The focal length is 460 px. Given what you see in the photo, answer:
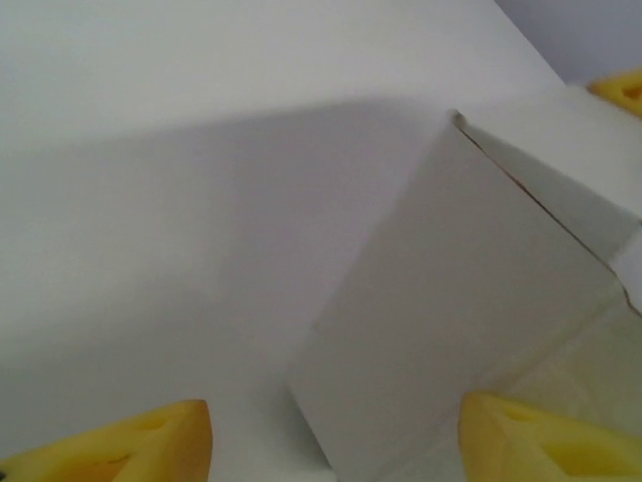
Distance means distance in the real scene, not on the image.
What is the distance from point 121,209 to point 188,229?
24 millimetres

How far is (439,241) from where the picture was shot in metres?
0.10

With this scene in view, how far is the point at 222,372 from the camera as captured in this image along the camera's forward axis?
0.15 m

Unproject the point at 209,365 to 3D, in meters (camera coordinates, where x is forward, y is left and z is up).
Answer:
(0.146, 0.036, -0.040)

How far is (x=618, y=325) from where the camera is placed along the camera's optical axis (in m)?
0.08

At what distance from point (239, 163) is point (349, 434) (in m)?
0.12

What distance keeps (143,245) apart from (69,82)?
0.07 metres

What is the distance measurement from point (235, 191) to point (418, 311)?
4.39 inches

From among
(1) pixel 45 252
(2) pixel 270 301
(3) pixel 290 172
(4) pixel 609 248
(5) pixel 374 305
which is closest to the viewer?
(4) pixel 609 248

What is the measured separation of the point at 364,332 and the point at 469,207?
4.3 centimetres

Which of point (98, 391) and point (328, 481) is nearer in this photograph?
point (98, 391)

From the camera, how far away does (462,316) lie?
96 millimetres

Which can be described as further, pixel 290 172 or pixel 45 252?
pixel 290 172

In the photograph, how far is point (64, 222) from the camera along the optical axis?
0.471 feet

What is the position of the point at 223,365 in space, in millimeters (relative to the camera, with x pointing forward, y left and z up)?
(149, 32, -41)

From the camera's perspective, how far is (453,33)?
1.540 ft

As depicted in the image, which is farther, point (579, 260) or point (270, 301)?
point (270, 301)

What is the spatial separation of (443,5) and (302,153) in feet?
1.22

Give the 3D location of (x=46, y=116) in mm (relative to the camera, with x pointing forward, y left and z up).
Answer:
(159, 96, 43)

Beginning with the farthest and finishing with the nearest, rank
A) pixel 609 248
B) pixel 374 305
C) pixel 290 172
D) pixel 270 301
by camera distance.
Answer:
pixel 290 172, pixel 270 301, pixel 374 305, pixel 609 248

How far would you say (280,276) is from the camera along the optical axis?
18.1cm

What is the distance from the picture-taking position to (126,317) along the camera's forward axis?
139 mm

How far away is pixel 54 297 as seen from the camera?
13.0cm
